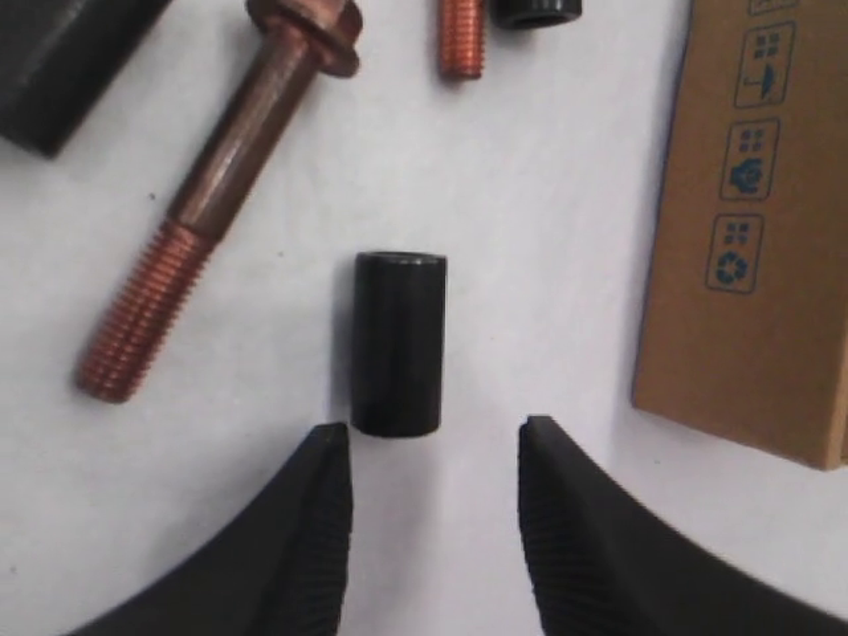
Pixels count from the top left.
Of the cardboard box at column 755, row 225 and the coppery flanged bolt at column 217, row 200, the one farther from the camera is the cardboard box.
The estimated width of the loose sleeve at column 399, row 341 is 2 cm.
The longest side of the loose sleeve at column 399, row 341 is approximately 3 cm.
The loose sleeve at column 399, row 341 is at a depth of 12 cm.
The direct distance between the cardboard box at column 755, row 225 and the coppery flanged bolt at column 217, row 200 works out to 12 cm.
